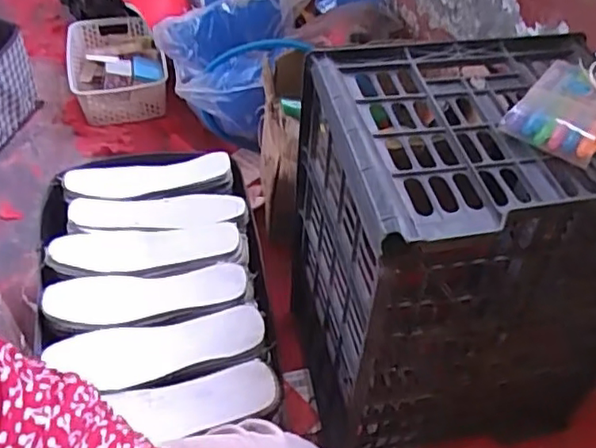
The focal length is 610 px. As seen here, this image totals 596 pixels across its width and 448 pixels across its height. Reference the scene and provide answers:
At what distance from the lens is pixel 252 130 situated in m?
1.181

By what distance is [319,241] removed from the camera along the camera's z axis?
75.4 cm

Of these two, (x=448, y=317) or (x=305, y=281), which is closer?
(x=448, y=317)

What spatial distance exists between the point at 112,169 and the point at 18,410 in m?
0.700

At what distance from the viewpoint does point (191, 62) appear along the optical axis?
116.9 cm

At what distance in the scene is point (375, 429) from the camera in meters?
0.768

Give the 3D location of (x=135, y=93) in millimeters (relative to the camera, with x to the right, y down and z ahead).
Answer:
(-340, -274, 1277)

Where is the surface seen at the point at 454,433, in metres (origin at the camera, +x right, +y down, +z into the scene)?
(0.210, 0.280, 0.823)

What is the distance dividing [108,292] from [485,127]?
1.605ft

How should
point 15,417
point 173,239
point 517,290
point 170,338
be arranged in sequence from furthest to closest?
point 173,239
point 170,338
point 517,290
point 15,417

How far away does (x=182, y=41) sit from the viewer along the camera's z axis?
112.6 centimetres

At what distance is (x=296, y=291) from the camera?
2.953 ft

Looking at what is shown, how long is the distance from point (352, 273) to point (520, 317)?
0.581 feet

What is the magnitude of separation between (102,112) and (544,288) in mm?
1048

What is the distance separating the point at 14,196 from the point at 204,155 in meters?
0.456

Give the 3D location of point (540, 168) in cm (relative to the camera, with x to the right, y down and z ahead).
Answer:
(21.7, -5.0, 53.1)

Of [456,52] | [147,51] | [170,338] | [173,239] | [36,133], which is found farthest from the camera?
[147,51]

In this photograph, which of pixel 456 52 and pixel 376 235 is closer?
pixel 376 235

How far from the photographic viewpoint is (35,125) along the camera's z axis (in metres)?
1.335

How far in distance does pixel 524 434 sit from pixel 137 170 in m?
0.674

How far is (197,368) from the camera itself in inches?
27.09

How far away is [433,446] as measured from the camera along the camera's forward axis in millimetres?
831
